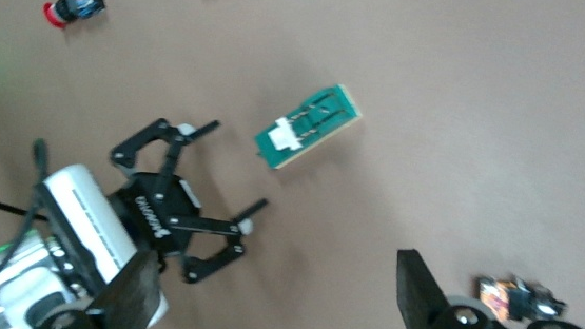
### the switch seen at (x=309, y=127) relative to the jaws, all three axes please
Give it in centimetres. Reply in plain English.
2.1 centimetres to the right, 1.1 centimetres up and 29.8 centimetres forward in the gripper frame.

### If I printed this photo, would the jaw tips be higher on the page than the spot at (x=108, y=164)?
No.

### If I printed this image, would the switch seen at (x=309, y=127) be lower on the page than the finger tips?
No.

